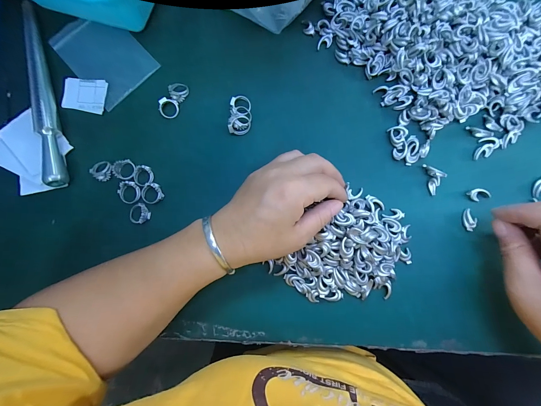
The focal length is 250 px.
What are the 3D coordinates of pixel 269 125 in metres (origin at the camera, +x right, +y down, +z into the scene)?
(-0.001, -0.085, 0.280)

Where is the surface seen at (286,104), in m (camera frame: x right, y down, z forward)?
(0.018, -0.111, 0.285)

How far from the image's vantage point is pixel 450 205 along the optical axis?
25.2 centimetres

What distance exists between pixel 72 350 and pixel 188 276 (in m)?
0.092

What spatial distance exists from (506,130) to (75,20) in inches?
19.44

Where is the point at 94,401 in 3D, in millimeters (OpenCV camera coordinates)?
(-131, 147, 189)

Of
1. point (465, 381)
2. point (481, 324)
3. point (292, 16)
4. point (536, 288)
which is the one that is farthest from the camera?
point (465, 381)

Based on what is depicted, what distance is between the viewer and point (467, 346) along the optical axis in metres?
0.237

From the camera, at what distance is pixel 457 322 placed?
241mm

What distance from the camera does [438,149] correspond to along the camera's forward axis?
260 millimetres

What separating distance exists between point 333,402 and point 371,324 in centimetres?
8.4

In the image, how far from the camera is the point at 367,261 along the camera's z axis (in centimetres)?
23.7

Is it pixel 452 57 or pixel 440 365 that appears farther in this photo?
pixel 440 365

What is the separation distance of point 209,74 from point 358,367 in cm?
34.5

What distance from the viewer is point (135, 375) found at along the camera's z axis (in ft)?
1.233

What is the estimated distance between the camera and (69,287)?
21.5 cm

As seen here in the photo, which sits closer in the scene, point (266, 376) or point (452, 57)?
point (266, 376)

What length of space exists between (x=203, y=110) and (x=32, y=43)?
8.53 inches

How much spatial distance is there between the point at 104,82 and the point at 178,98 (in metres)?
0.090

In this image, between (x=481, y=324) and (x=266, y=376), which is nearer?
(x=266, y=376)

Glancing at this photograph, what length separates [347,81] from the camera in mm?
282

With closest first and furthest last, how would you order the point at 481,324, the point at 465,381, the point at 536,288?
the point at 536,288
the point at 481,324
the point at 465,381

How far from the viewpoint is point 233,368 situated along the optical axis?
0.634 feet
